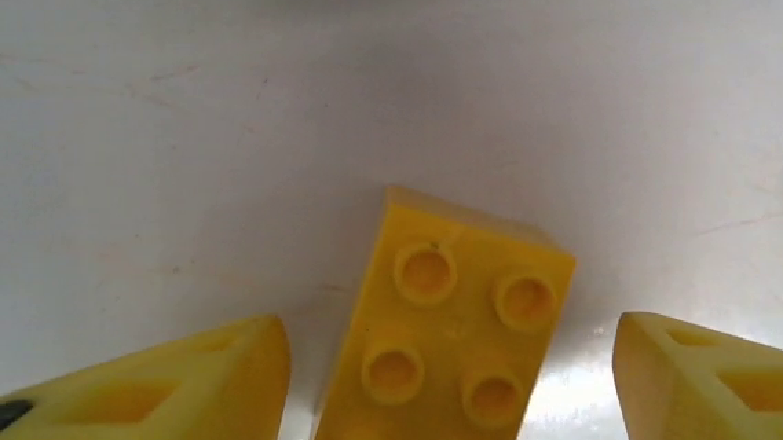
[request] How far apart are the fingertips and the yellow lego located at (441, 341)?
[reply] I estimate 1.1 cm.
